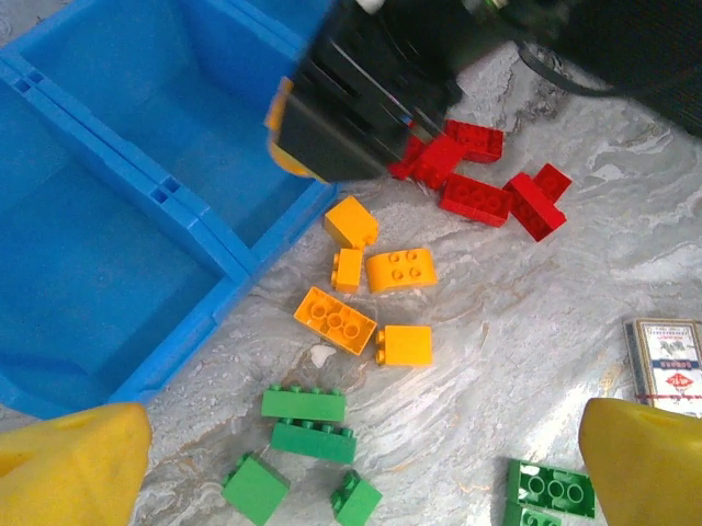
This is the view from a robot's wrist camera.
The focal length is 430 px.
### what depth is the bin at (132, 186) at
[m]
about 0.292 m

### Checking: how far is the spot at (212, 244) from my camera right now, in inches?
about 11.8 in

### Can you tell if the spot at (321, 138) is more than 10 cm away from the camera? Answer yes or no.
yes

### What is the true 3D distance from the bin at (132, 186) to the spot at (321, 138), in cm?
about 16.7 cm

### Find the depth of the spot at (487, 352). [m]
about 0.389 m

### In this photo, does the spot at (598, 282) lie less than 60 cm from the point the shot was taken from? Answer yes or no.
yes

